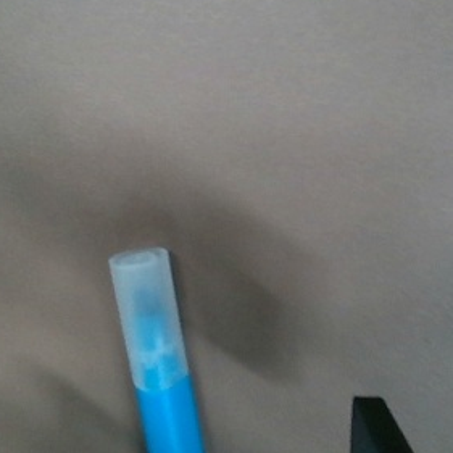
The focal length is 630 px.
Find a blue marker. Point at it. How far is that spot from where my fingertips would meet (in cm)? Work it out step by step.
Where the fingertips would meet: pixel (173, 411), depth ≈ 16.4 cm
Blue marker: pixel (166, 416), depth ≈ 16.8 cm
Ahead = object depth − fingertip depth = 16.8 − 16.4 = 0.4 cm
Right of the fingertips ≈ -0.2 cm
Down from the fingertips ≈ 0.3 cm
Distance = √(ahead² + right² + down²) = √(0.4² + (-0.2)² + 0.3²) = 0.5 cm
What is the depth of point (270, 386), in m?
0.17
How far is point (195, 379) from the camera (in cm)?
17.6
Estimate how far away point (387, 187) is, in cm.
16.1
